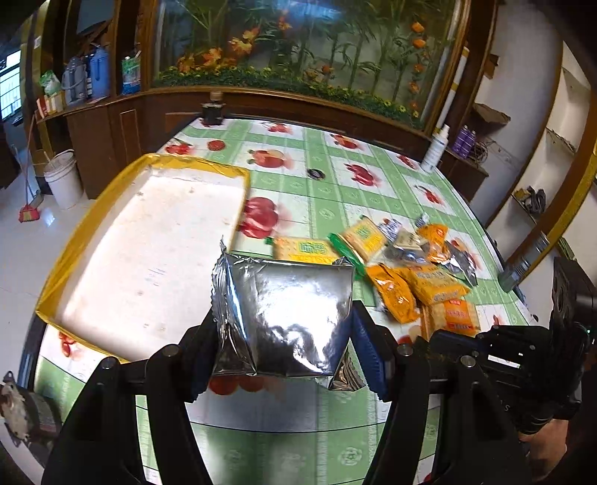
(1) Tell me which of the puffy silver foil packet seen at (287, 317) and the surface at (431, 99) is more distant from the lens.
Solution: the surface at (431, 99)
(2) How far back from the lens is the yellow-rimmed tray seen at (149, 164) in centimetres?
Solution: approx. 30.8cm
(3) Okay, the surface at (358, 207) versus the surface at (339, 102): which one's closer to the camera?
Solution: the surface at (358, 207)
(4) Guess how far the surface at (154, 134) is from the lens. (Unit: centimetres)
Solution: approx. 114.0cm
(5) Find the depth of the surface at (459, 155). (Unit: centimetres)
Solution: approx. 113.9cm
(6) At what distance from the camera does the surface at (453, 228) appear in centimetres?
Solution: approx. 41.6cm
(7) depth of the surface at (145, 162)
(Unit: centimetres)
Solution: approx. 29.9cm
